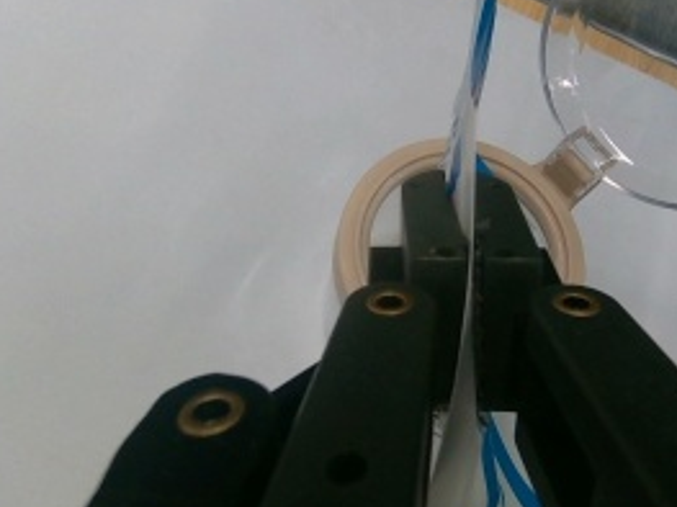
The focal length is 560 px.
Quick one: depth of pixel (57, 307)?
1) 4.5 inches
2) 9.8 inches
2
Quick one: depth of pixel (63, 307)?
1) 9.8 inches
2) 5.2 inches
1
Quick one: depth of pixel (148, 328)?
1) 20.4 inches
2) 9.8 inches
3) 88.7 inches
4) 42.5 inches
2
